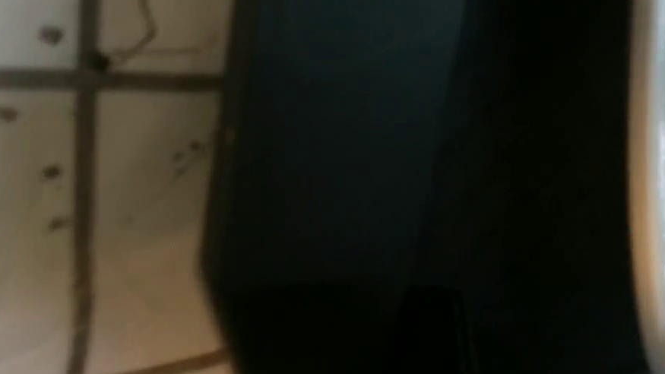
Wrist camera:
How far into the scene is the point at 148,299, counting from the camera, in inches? 3.5 in
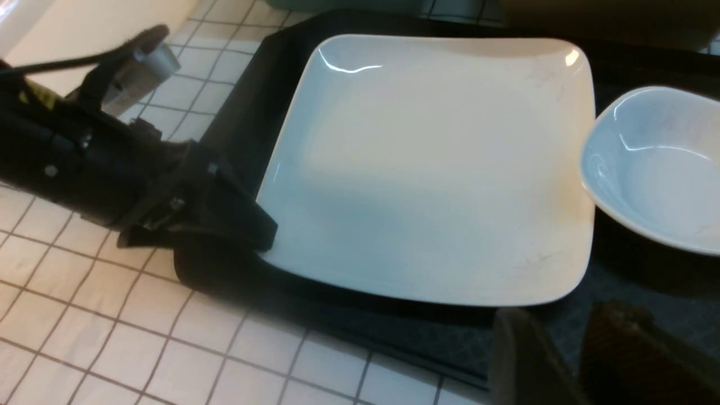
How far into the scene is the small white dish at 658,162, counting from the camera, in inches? 15.1 in
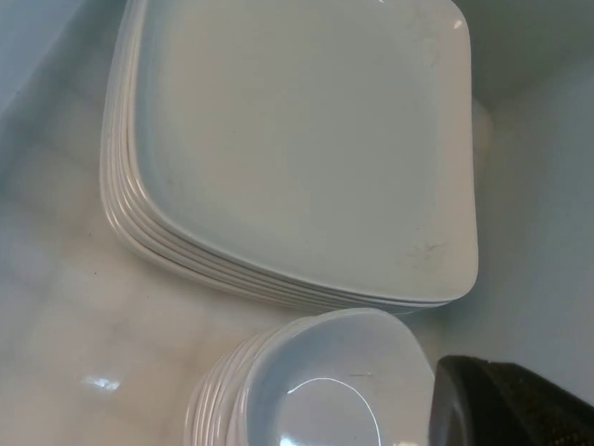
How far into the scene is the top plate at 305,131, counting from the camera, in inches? 16.3 in
